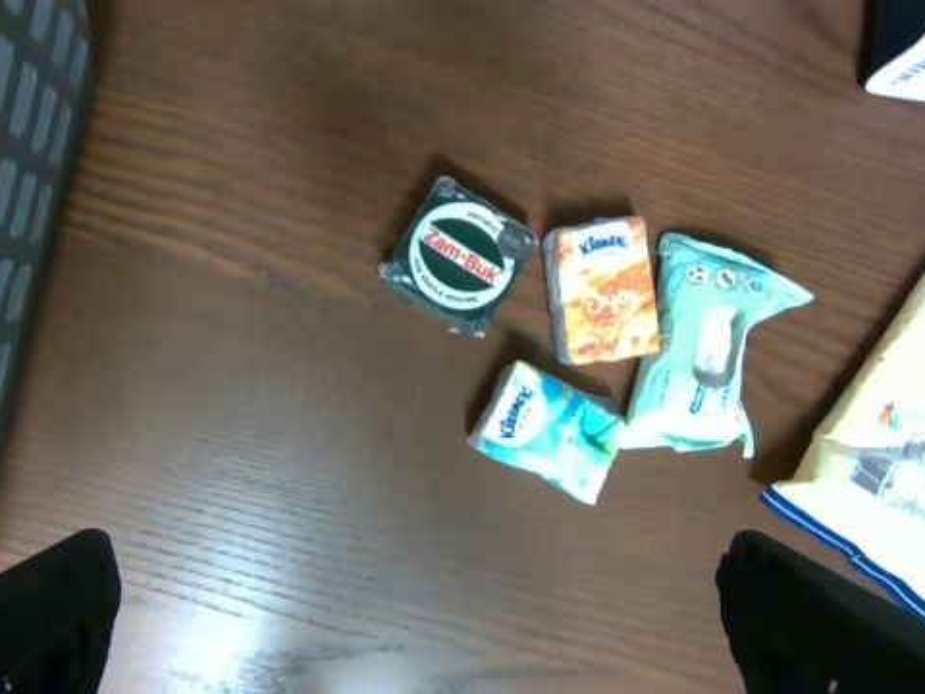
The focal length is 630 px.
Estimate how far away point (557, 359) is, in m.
0.360
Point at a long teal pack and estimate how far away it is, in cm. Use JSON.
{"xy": [723, 292], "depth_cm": 33.4}
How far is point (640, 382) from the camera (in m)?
0.346
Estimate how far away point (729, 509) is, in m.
0.375
